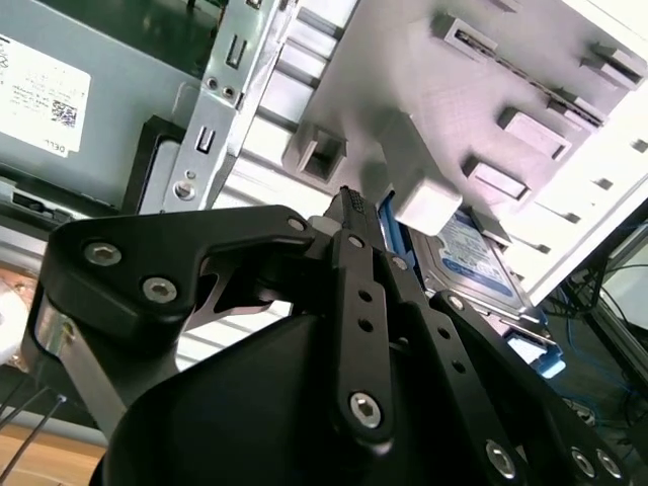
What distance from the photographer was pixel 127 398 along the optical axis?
65 mm

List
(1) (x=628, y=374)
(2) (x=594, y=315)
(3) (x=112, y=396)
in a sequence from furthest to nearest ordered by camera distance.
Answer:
(2) (x=594, y=315)
(1) (x=628, y=374)
(3) (x=112, y=396)

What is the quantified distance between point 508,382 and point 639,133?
13.64 inches

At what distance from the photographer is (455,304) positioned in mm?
119

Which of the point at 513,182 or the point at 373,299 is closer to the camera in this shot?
the point at 373,299

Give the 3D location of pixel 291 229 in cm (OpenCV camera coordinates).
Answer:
(-0.9, -0.3, 11.2)

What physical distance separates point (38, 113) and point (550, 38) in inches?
12.77

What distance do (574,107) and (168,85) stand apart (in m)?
0.278

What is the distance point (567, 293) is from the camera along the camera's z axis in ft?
3.828

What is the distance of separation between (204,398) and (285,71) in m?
0.293

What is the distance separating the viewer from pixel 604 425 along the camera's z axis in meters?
1.894

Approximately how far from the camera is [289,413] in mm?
66

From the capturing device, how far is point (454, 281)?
24.7 centimetres

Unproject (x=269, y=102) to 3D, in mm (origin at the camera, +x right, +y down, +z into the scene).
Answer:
(-43, -111, 322)

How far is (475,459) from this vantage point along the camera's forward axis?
6.3 cm

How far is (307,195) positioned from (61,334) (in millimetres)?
299

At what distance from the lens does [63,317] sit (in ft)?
0.241

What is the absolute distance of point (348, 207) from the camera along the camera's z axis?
0.490 feet

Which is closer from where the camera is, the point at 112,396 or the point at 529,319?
the point at 112,396

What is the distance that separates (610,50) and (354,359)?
32.2 centimetres

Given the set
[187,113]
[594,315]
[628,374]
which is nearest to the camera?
[187,113]

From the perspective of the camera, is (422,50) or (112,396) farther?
(422,50)

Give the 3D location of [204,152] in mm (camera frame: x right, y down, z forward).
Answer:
(-50, -37, 168)
